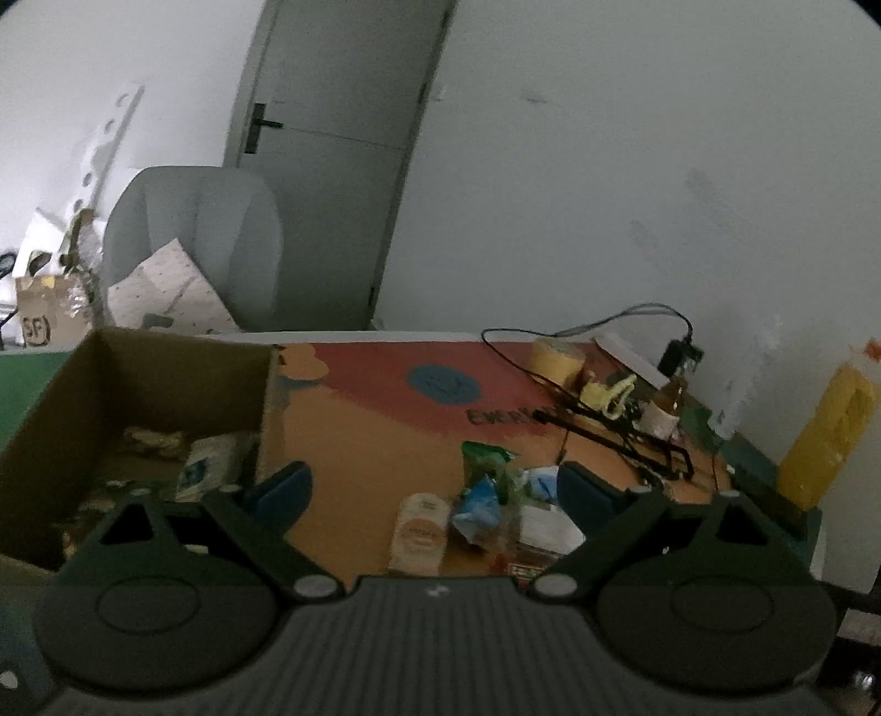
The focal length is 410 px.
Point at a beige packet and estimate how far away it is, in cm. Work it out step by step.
Location: (422, 532)
Edge pixels: (394, 529), (447, 538)
Span in the image = √((447 − 394)² + (538 − 529)²) = 54 px
Actual span ≈ 3.8 cm
Distance from the camera = focal length × actual span ÷ span in the image = 410 × 3.8 ÷ 54 = 28.9 cm
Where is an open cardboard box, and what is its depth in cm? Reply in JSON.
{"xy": [166, 353], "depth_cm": 26.0}
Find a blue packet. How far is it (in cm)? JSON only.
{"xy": [479, 499], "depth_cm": 31.4}
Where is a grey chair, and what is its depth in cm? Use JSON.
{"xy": [193, 248], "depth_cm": 88.9}
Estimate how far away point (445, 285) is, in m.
1.635
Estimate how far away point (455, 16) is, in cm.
148.2
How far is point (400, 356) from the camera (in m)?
0.556
